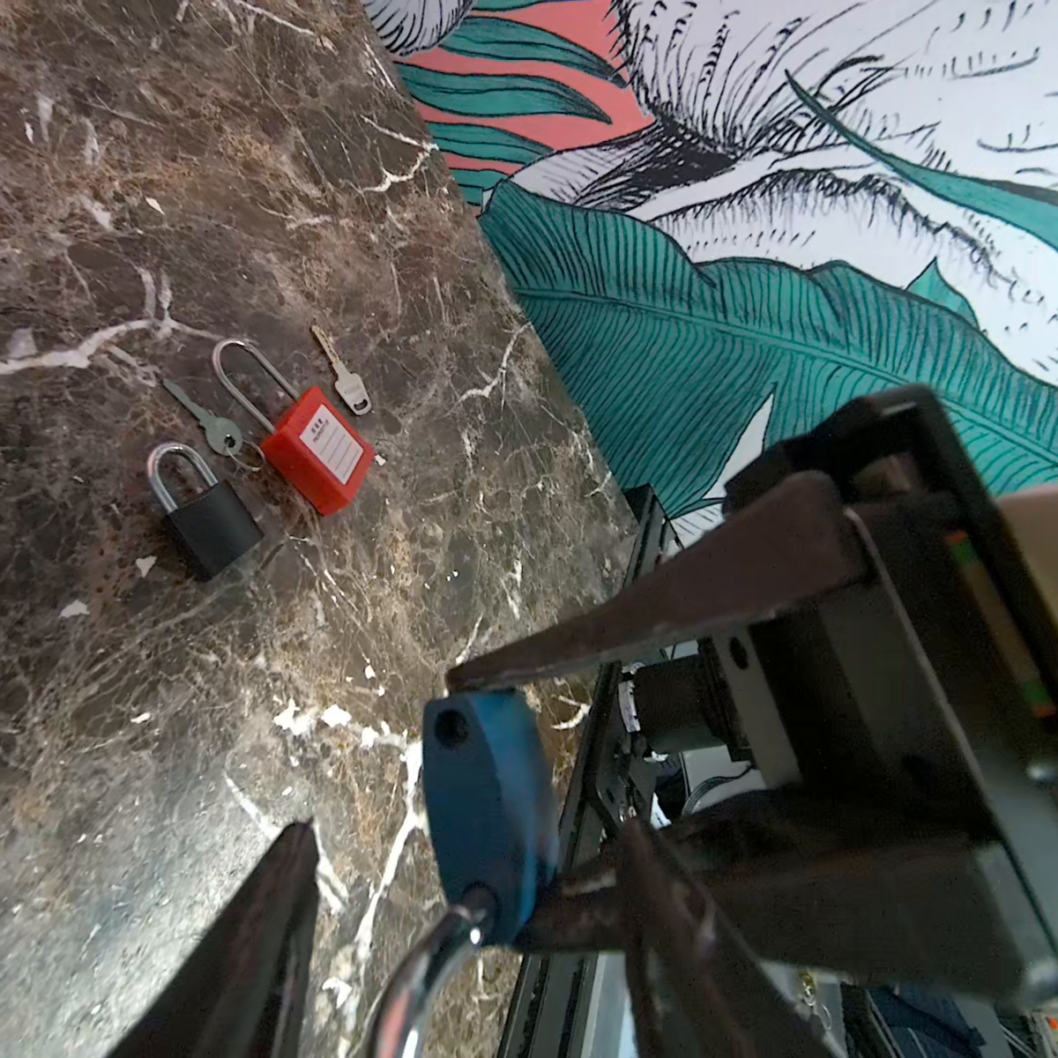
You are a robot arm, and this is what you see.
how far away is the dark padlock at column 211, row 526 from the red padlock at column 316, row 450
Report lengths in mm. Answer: My estimate is 64 mm.
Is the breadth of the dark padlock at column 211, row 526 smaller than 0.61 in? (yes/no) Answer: No.
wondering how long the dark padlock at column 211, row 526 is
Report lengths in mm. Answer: It comes to about 54 mm.
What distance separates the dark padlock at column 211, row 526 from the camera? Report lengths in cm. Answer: 23.2 cm.
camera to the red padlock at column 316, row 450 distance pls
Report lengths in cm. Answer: 27.8 cm.
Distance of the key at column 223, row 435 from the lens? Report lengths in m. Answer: Roughly 0.263 m from the viewpoint.
